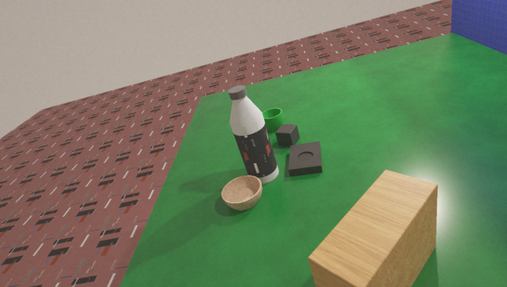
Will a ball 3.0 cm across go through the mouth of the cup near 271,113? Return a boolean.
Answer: True
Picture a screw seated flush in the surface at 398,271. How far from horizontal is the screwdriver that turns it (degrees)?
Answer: 0
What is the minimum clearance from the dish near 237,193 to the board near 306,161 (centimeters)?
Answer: 5.7
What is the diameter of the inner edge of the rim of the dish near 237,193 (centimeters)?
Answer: 6.8
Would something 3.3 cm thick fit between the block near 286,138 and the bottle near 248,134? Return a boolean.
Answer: True
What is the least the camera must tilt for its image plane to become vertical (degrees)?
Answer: 30
